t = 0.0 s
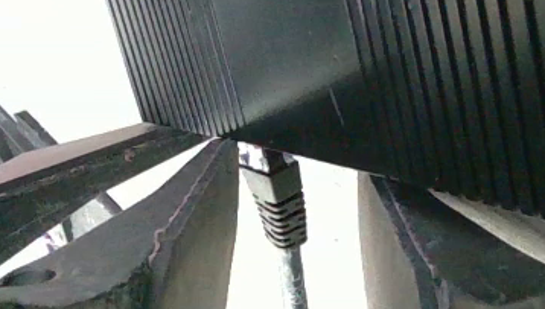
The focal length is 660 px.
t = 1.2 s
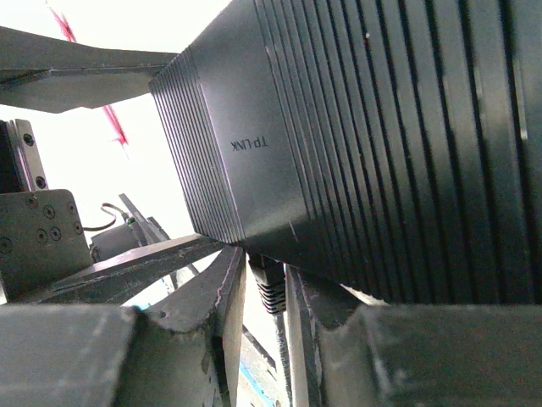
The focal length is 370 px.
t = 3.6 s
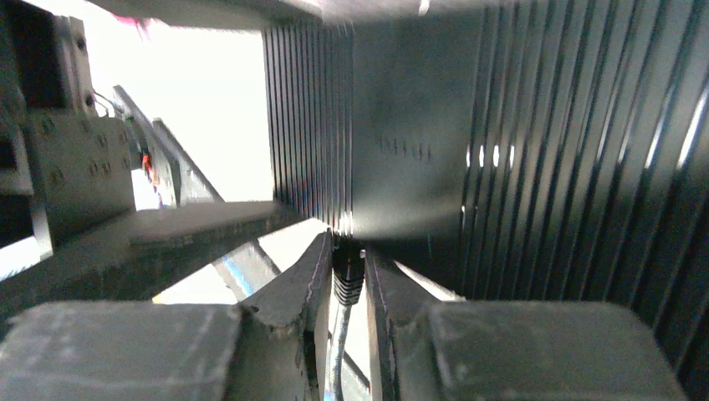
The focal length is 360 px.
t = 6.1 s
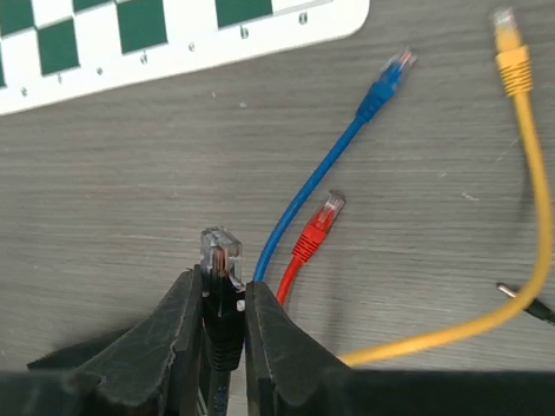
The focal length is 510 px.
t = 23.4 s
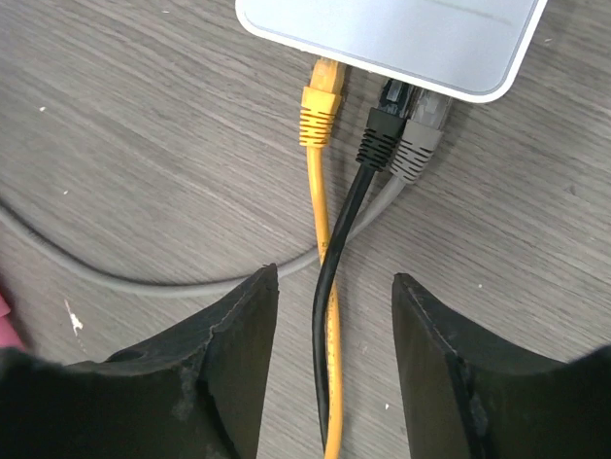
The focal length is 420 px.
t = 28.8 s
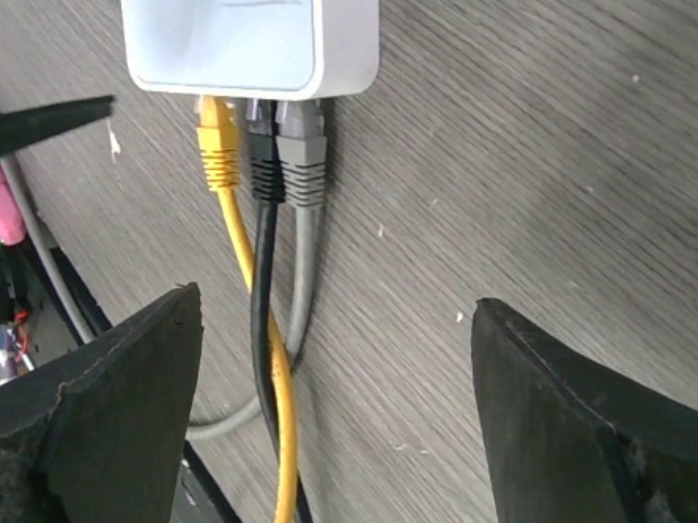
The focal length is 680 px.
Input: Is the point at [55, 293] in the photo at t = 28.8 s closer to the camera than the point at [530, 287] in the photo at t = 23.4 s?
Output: No.
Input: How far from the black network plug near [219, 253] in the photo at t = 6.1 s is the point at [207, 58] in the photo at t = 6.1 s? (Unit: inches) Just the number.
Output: 9.2
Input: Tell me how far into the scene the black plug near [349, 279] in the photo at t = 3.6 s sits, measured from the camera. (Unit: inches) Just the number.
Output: 5.2
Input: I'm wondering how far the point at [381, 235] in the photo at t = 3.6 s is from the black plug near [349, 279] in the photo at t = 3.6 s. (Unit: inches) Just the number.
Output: 1.2
